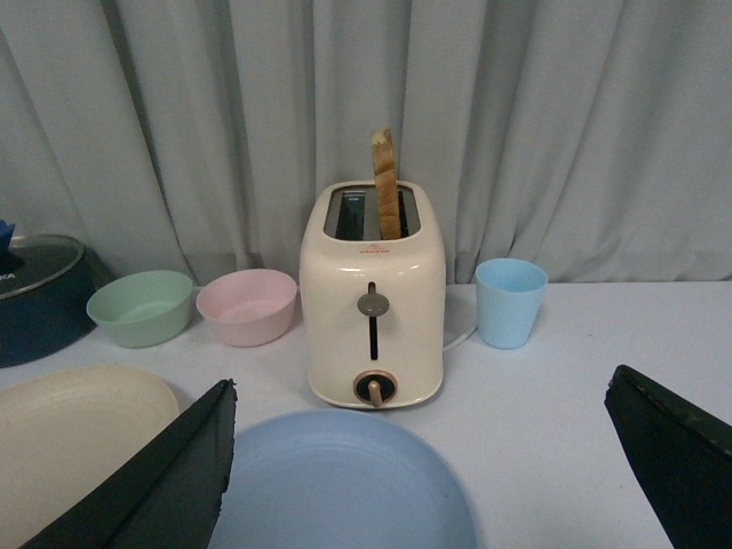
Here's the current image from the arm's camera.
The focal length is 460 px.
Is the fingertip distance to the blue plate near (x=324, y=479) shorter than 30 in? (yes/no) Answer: yes
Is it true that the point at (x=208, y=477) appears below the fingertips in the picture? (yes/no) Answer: yes
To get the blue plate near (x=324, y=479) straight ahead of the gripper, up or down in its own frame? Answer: down
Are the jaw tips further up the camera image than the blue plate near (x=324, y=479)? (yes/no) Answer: yes
